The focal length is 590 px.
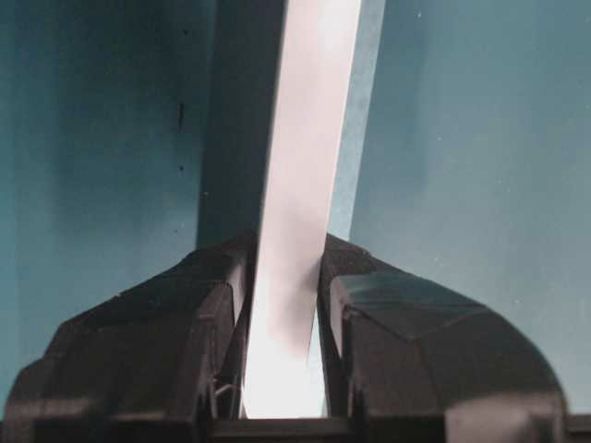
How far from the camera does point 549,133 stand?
0.18m

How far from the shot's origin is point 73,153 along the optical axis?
0.17 m

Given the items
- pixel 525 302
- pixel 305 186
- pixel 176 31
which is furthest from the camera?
pixel 525 302

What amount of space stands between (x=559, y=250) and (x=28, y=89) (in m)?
0.17

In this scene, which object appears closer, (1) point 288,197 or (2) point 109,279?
(1) point 288,197

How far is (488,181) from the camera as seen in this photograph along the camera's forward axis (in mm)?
180

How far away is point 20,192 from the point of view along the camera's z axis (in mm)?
174

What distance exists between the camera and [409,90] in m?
0.17

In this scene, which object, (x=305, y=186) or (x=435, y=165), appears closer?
(x=305, y=186)

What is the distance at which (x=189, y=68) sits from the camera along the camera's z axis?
166mm

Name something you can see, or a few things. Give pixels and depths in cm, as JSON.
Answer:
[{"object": "board", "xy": [301, 184], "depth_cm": 12.8}]

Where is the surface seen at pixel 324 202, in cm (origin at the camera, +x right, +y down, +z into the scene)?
(0.9, -0.3, 13.0)

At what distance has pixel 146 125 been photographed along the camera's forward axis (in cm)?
17.0

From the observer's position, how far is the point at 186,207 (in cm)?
17.7

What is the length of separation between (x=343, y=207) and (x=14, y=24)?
0.351 feet

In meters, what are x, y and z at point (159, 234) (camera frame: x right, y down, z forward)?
(-0.038, 0.005, 0.180)

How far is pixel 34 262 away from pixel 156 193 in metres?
0.04
